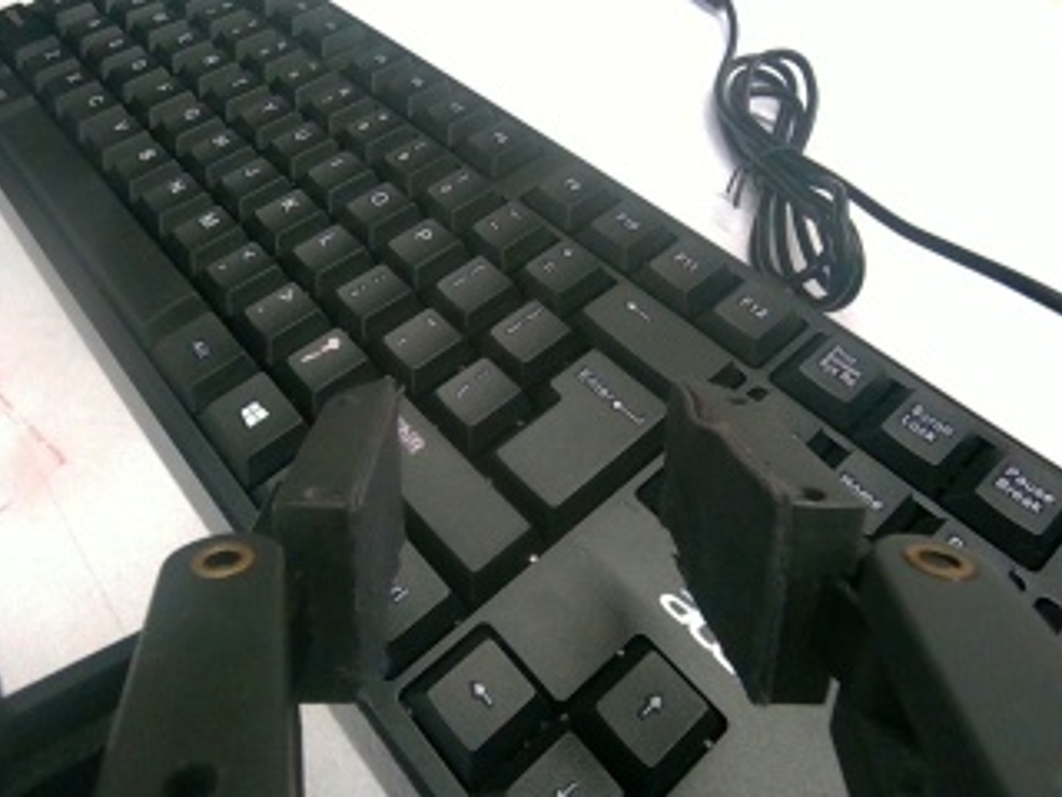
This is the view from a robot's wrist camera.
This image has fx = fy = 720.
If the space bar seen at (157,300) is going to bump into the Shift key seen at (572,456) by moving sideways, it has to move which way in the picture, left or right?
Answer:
Right.
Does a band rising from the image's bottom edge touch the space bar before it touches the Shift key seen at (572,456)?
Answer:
No.
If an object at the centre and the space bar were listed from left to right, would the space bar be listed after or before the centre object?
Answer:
Before.
